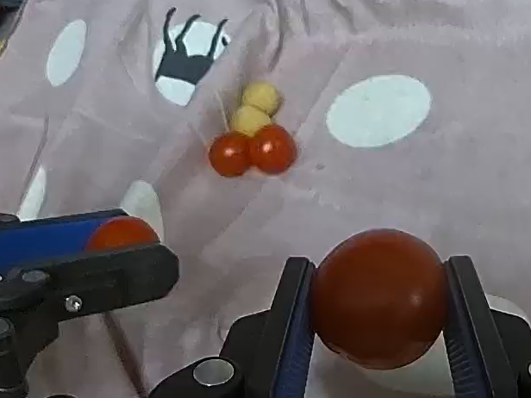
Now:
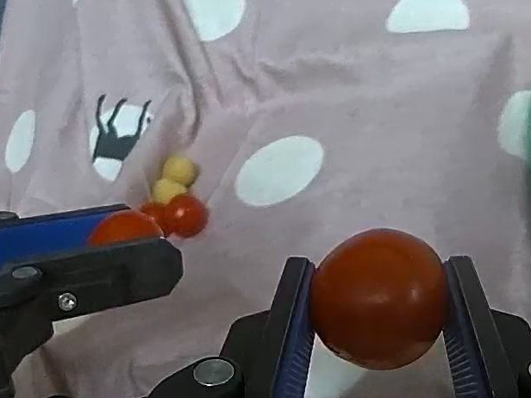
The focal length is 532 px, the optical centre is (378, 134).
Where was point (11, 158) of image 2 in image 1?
[53, 70]
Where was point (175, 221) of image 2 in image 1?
[260, 156]
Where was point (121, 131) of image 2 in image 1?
[191, 50]
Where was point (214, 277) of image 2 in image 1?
[300, 226]
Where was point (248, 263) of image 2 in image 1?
[341, 212]
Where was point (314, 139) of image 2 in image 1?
[417, 80]
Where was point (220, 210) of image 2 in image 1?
[310, 148]
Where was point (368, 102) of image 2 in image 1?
[477, 48]
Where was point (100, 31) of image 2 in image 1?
out of view
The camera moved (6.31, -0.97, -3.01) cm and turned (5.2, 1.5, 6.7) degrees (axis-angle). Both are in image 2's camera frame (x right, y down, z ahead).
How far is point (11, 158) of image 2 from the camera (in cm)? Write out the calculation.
Same point in image 1: (53, 70)
Lens distortion: too large to triangulate
Depth by eye ≈ 48.2 cm
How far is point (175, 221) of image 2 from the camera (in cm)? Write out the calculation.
Same point in image 1: (260, 156)
Lens distortion: too large to triangulate
Depth by eye ≈ 34.1 cm
